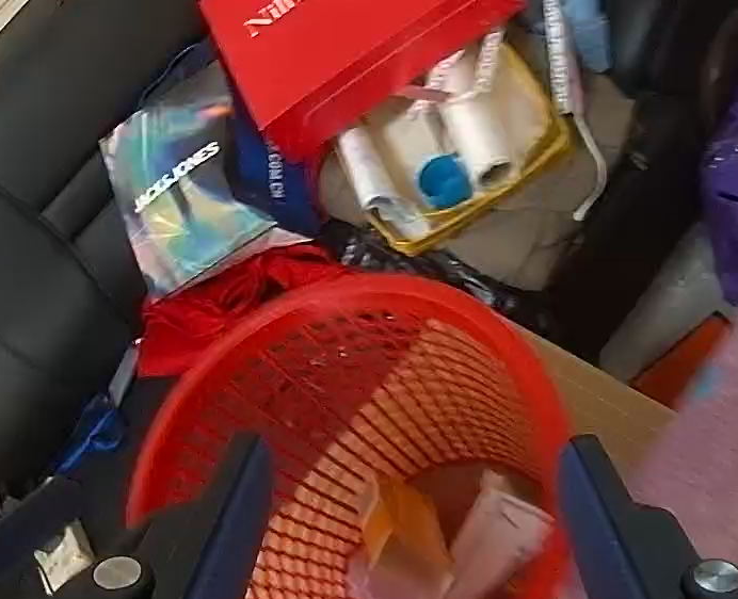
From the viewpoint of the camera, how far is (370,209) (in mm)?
740

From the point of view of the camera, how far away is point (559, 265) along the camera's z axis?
26.89 inches

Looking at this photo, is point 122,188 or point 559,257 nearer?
point 559,257

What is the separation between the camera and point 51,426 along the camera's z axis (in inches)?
38.70

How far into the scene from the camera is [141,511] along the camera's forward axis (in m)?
0.285

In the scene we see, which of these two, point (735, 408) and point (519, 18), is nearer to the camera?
point (735, 408)

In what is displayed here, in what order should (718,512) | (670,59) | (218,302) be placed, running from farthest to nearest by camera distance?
(218,302), (670,59), (718,512)

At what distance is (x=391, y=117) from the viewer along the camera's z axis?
782 millimetres

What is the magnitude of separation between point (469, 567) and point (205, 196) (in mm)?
624

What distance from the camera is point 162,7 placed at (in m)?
0.914

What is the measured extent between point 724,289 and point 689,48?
0.419 metres

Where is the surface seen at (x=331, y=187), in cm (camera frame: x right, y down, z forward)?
(-5.1, -15.0, 87.0)

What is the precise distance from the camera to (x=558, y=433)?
220 mm

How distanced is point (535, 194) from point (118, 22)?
2.250 feet

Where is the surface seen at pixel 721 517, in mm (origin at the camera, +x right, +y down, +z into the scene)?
(124, 79, 200)

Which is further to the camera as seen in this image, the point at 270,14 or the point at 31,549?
the point at 270,14

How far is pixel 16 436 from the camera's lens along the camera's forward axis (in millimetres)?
956

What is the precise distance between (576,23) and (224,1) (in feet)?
1.578

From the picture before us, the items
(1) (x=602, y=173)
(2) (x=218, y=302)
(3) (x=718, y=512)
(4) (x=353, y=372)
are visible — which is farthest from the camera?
(2) (x=218, y=302)

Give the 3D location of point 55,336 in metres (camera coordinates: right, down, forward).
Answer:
(-0.496, 0.061, 0.954)

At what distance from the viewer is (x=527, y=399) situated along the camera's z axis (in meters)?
0.234

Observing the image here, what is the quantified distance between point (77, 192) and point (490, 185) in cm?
63.4

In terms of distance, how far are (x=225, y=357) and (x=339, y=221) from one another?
1.938 feet
